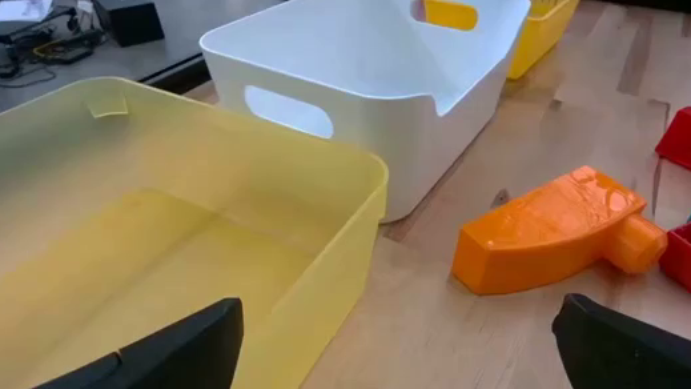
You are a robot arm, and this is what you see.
fingertip approach offset of the orange block seen at x=574, y=223 - 9.7 cm
fingertip-to-yellow tray seen at x=133, y=205 distance - 21.0 cm
the orange block seen at x=574, y=223 side relative to gripper (left/right) - right
